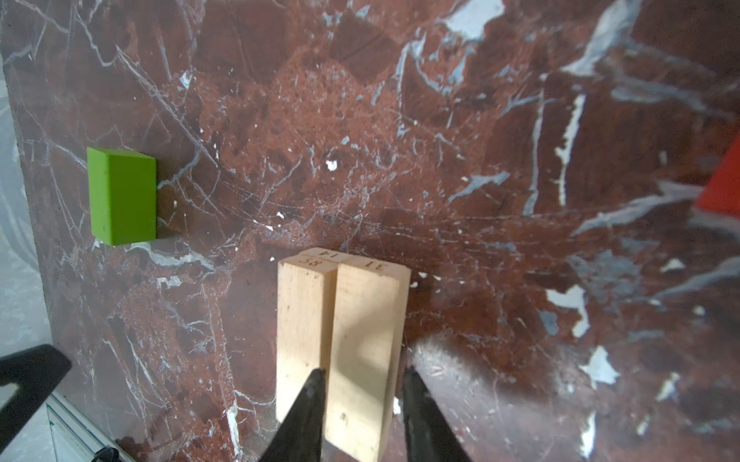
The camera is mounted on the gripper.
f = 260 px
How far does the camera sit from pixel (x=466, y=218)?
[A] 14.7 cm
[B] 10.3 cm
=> [B] 10.3 cm
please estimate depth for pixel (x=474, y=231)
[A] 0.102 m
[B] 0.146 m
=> [A] 0.102 m
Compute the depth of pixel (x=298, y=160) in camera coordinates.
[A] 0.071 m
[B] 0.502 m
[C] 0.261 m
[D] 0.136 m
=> [D] 0.136 m
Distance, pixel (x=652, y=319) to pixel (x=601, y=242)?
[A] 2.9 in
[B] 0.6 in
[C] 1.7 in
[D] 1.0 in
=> [D] 1.0 in
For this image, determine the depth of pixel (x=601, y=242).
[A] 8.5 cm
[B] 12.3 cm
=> [A] 8.5 cm
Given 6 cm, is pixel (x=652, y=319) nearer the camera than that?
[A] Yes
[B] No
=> [B] No
